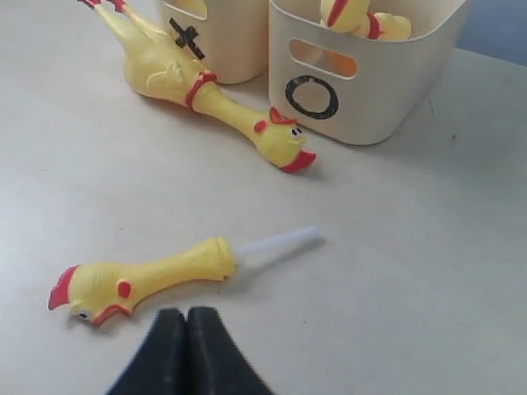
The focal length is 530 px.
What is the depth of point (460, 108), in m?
0.637
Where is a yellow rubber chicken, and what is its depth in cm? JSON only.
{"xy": [160, 69], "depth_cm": 61.2}
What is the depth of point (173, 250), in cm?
52.3
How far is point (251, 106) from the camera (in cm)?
66.1
